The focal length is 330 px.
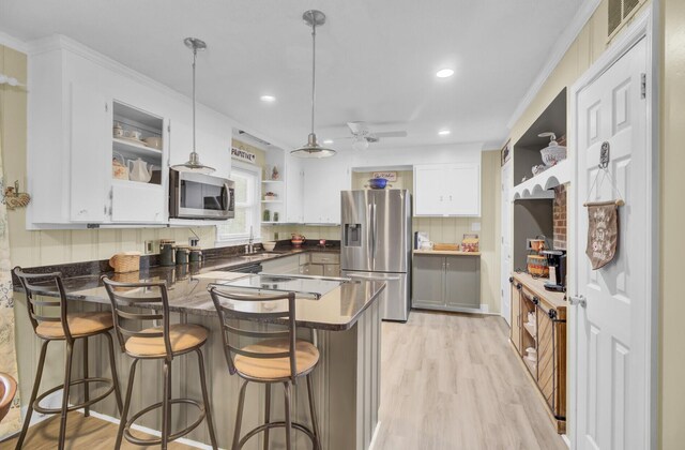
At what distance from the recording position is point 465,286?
4793 mm

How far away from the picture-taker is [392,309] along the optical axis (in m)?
4.52

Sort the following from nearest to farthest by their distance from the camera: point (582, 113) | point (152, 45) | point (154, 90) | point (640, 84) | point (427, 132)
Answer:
point (640, 84), point (582, 113), point (152, 45), point (154, 90), point (427, 132)

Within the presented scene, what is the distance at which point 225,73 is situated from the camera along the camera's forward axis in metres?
2.61

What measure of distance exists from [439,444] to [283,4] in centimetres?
274

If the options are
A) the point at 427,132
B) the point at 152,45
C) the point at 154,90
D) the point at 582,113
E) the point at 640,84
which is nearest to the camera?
the point at 640,84

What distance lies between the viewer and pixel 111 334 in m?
2.14

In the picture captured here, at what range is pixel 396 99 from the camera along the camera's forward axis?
10.2ft

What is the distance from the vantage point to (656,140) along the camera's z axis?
1.21 meters

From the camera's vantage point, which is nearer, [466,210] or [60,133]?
[60,133]

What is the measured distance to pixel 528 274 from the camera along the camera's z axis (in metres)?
3.15

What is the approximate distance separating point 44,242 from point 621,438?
11.5 ft

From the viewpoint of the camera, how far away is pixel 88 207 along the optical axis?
2.24 meters

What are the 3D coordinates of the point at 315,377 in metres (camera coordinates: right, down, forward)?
(-0.14, 0.80, 1.70)

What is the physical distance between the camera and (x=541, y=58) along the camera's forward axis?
91.4 inches

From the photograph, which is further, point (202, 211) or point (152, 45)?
point (202, 211)

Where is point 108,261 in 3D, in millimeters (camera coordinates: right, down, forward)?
(-1919, 303, 2668)

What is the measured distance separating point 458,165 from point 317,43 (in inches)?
129

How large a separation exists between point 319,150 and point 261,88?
1115 mm

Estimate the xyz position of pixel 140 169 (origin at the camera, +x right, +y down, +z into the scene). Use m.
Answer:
(-1.66, -0.45, 2.67)

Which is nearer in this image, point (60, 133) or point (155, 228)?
point (60, 133)

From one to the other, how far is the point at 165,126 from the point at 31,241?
127 cm

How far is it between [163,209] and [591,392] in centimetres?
321
